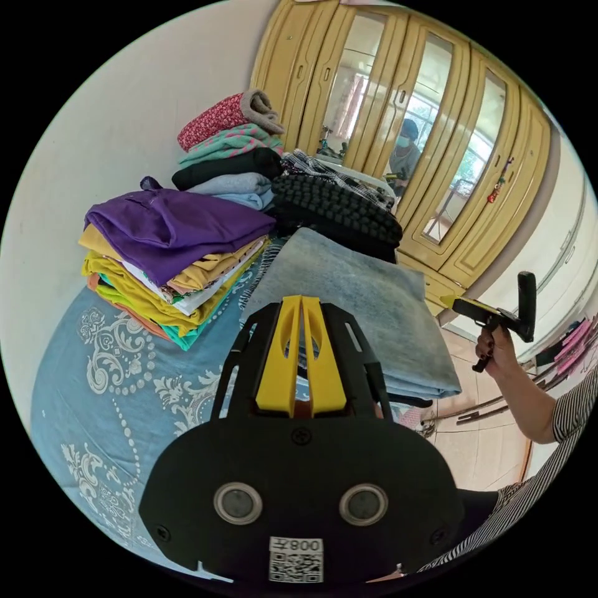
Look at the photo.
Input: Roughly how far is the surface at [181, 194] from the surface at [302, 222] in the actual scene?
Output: approximately 33.6 cm
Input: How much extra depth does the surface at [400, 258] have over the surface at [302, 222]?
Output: approximately 57.2 cm
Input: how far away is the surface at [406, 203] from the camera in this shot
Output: approximately 79.3 cm
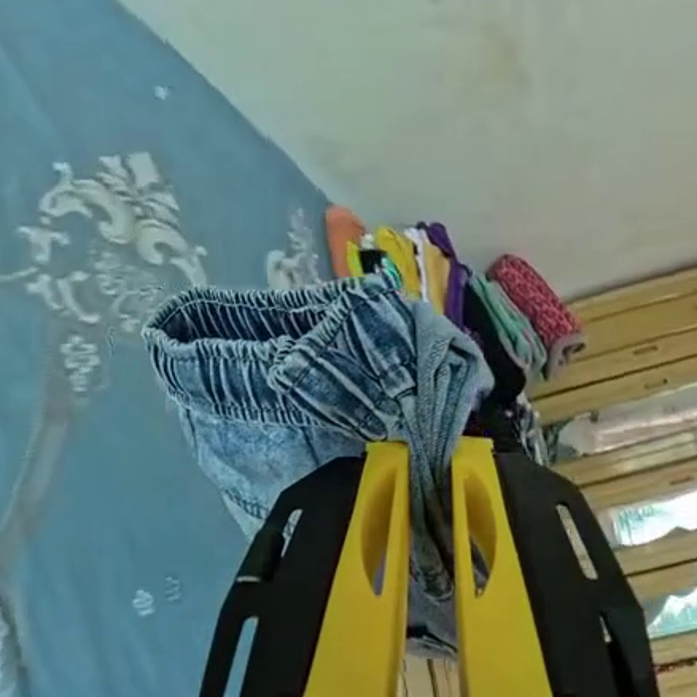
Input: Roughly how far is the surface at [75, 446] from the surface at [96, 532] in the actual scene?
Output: approximately 8.0 cm
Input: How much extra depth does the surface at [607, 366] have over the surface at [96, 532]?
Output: approximately 116.8 cm
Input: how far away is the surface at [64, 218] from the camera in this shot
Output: approximately 43.4 cm
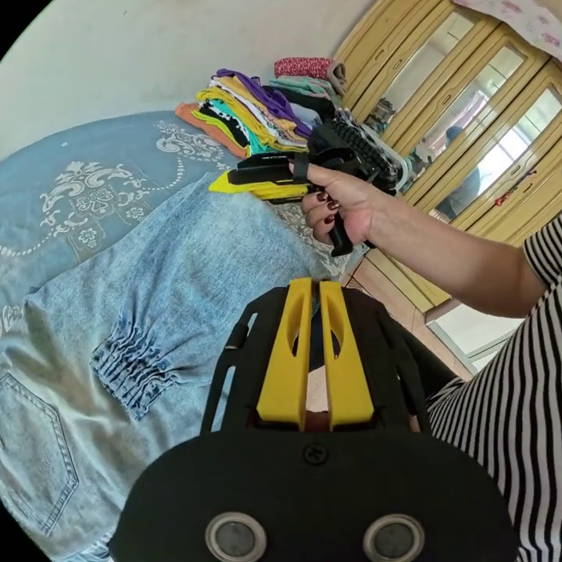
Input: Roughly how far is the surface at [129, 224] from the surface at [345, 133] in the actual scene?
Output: approximately 90.8 cm
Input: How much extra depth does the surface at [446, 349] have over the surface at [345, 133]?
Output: approximately 74.4 cm
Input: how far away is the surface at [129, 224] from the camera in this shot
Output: approximately 40.0 cm
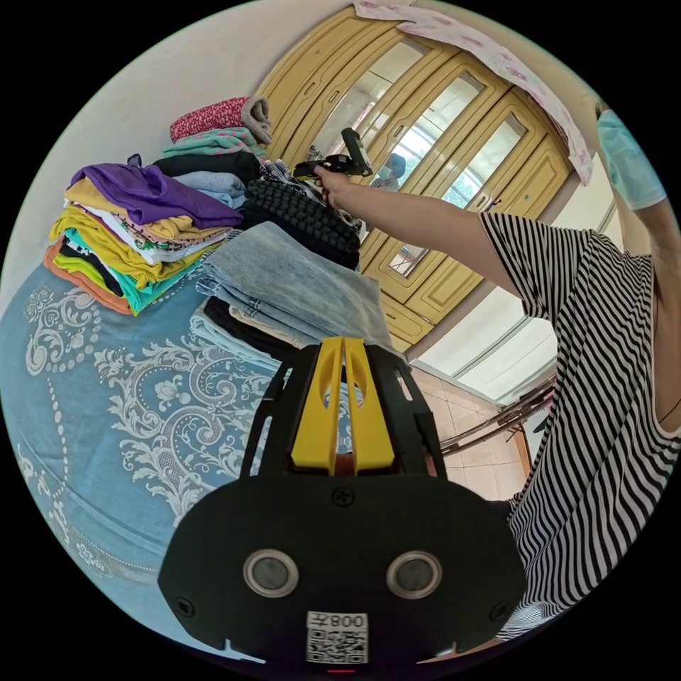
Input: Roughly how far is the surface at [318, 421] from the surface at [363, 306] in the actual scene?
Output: approximately 41.2 cm
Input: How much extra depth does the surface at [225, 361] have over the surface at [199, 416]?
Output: approximately 7.5 cm
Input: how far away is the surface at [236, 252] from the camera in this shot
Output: approximately 26.5 cm
